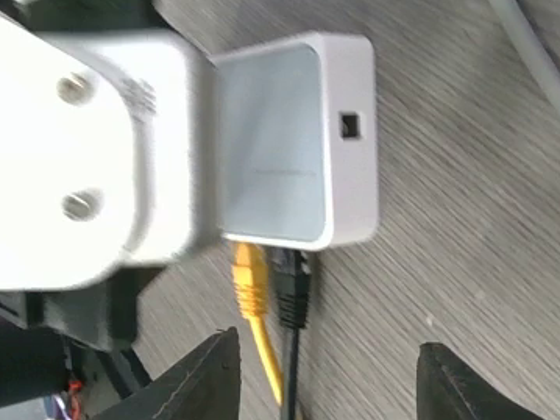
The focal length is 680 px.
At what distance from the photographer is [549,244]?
0.589 feet

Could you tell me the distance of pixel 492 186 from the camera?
19.3 cm

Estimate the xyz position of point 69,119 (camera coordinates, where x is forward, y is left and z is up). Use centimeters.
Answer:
(12.0, 3.6, 1.5)

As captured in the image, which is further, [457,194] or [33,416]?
[33,416]

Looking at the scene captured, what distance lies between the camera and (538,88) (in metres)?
0.179

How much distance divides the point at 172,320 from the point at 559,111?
24.6 cm

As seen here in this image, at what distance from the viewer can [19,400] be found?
17.10 inches

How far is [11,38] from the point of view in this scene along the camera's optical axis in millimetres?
121

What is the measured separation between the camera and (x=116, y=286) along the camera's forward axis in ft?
0.586

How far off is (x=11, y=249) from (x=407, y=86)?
138 mm

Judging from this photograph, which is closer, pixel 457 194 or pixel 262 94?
pixel 457 194

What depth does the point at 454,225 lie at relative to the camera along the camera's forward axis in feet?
0.673

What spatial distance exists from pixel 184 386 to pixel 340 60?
138 mm

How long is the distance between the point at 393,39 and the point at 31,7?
0.128 m

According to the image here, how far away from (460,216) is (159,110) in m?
0.114

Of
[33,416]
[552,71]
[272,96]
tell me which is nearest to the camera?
[552,71]

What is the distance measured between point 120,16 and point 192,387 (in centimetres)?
6.4

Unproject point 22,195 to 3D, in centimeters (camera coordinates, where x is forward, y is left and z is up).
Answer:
(12.2, 4.4, 0.2)

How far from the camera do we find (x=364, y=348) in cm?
24.3

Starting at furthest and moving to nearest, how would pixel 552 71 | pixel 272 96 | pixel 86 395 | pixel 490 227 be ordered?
1. pixel 86 395
2. pixel 272 96
3. pixel 490 227
4. pixel 552 71

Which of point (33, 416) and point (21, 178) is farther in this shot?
point (33, 416)

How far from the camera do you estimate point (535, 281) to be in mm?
183

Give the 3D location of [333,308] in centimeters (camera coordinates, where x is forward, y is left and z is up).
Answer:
(25.5, -2.0, -3.8)
